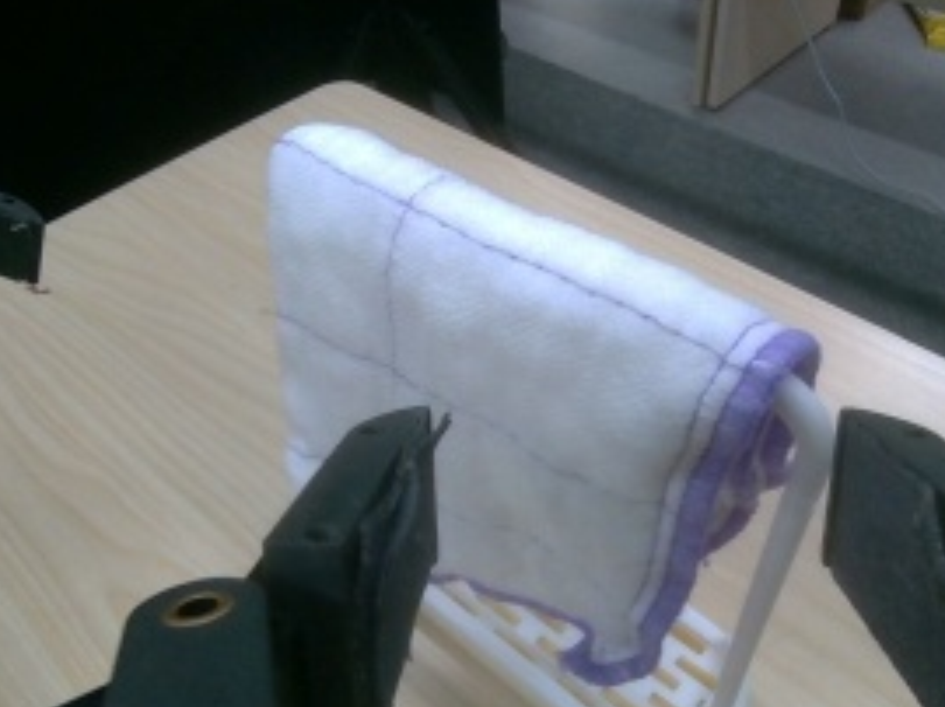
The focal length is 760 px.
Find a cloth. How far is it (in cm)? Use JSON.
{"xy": [467, 309], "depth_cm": 16.3}
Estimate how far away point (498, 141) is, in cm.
148.8
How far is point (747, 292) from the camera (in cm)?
43.4
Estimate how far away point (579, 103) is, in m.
1.751
